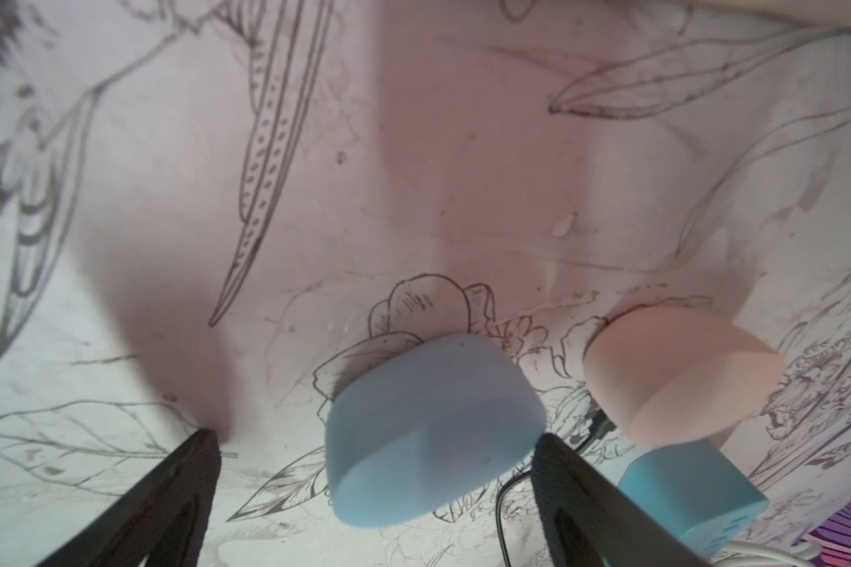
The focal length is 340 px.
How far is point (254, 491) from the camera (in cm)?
11.3
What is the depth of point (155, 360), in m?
0.081
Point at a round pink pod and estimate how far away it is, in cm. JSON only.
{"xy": [680, 372], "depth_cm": 9.2}
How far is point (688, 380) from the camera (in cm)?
9.5
